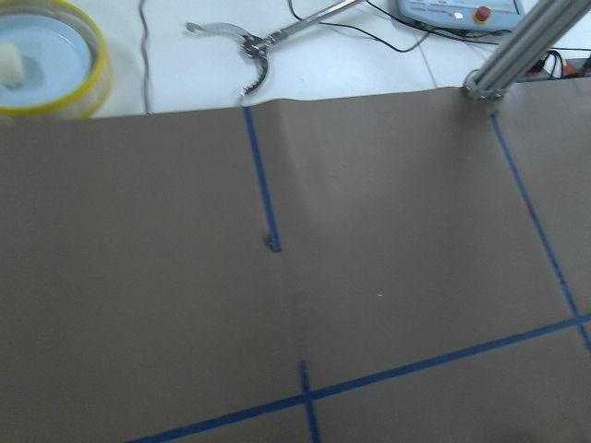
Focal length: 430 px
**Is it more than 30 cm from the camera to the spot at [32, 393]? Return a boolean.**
true

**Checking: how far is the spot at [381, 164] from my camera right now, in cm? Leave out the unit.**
61.9

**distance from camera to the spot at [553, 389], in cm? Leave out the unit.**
55.2

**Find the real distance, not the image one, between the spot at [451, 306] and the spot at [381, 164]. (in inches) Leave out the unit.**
8.6

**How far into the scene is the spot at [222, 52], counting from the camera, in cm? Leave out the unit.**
76.3

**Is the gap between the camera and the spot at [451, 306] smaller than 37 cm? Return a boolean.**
false

